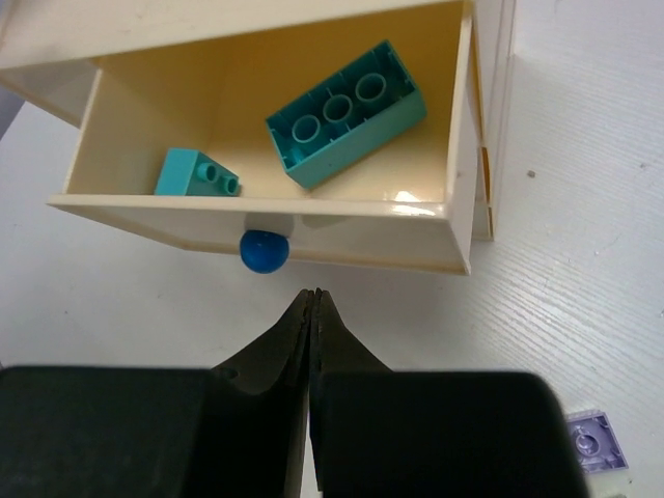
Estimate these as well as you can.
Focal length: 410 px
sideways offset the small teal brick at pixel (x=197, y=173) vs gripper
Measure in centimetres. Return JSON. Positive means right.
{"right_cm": -5.6}

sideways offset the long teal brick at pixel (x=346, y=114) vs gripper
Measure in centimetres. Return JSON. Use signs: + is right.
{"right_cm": 1.2}

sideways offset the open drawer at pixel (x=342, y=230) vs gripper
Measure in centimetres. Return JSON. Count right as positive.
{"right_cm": 1.0}

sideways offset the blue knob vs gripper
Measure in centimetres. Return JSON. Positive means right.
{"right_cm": -2.0}

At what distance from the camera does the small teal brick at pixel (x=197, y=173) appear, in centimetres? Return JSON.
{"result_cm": 18.6}

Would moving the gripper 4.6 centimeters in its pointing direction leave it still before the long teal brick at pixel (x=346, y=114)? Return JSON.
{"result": true}

